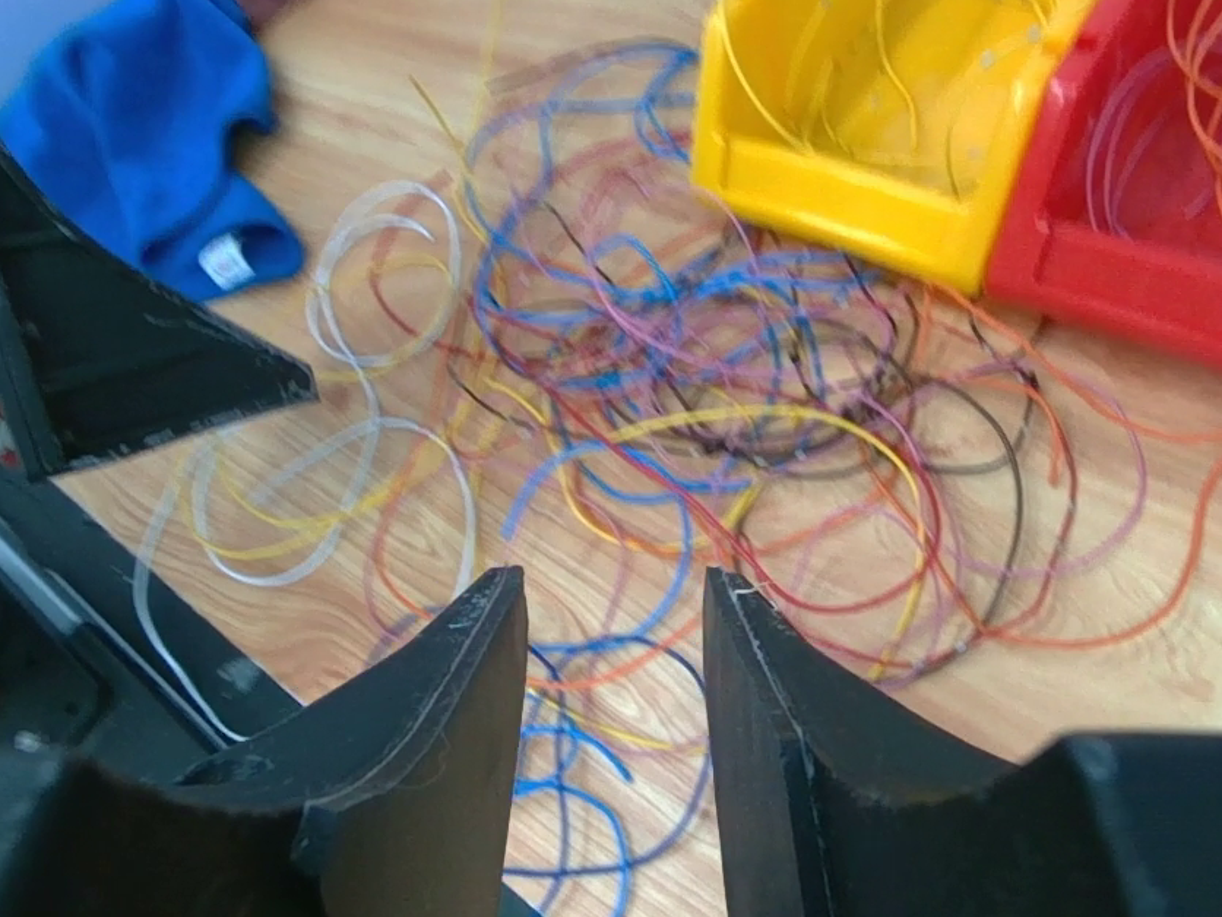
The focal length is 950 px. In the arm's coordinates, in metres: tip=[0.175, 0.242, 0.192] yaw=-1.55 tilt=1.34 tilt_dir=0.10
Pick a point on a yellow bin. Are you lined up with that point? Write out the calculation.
Yellow bin: pixel (876, 70)
Spot straight below the gripper: (809, 768)
Gap right in the image ~ 0.057 m
Gap up in the image ~ 0.278 m
Image right, in the arm's axes = (cos(yaw), sin(yaw)) = (cos(-1.55), sin(-1.55)) = (0.021, -1.000)
Image up, in the arm's axes = (-sin(yaw), cos(yaw)) = (1.000, 0.021)
Move = gap right * image right + gap up * image up = 0.057 * (0.021, -1.000) + 0.278 * (1.000, 0.021) = (0.279, -0.051) m
New position = tip + move = (0.175, 0.242) + (0.279, -0.051) = (0.454, 0.191) m
Distance to move = sqrt(0.279**2 + (-0.051)**2) = 0.284 m
Lined up (within 0.02 m)? 0.284 >= 0.02, so no
